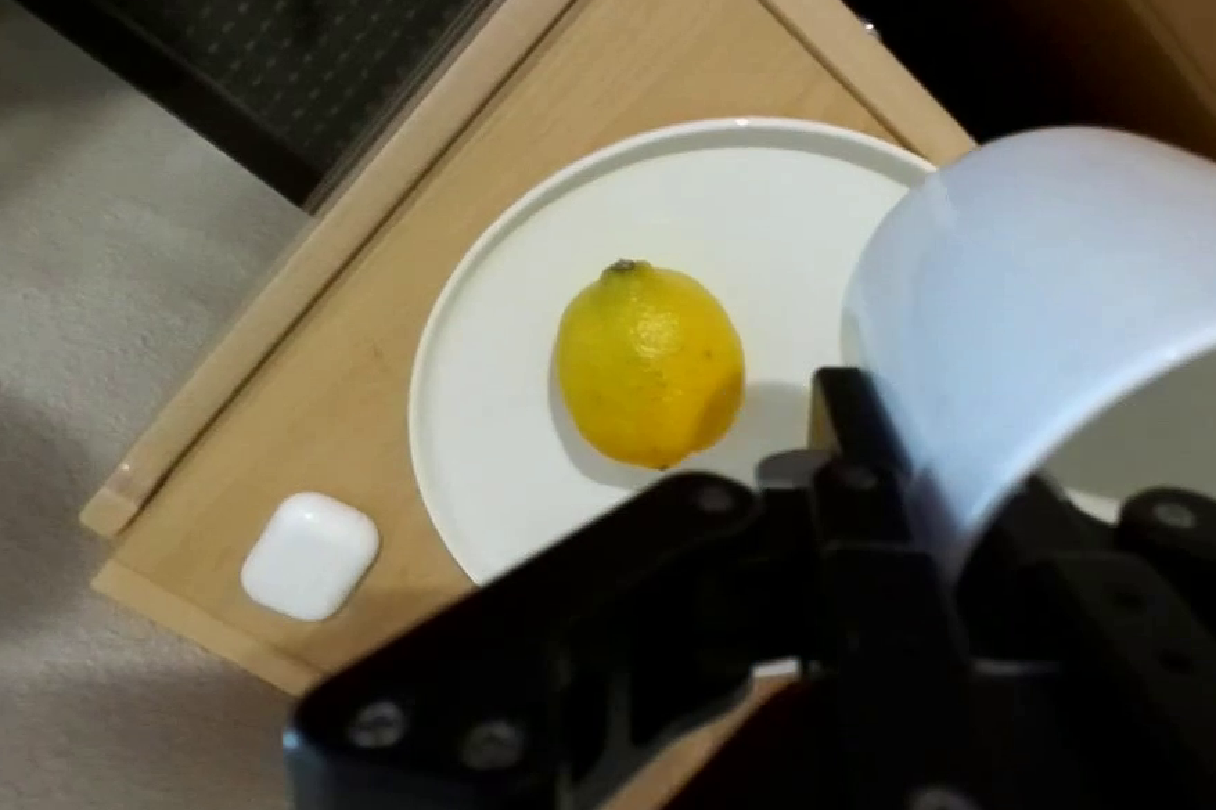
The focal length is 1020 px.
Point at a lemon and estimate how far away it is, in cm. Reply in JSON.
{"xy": [651, 363], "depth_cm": 34.0}
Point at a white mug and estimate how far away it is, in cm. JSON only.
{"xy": [1130, 328], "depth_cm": 11.9}
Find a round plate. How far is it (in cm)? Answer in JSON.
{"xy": [743, 201], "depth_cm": 37.4}
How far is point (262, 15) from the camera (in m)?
1.035
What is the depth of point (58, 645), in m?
0.533
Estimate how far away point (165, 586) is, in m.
0.449
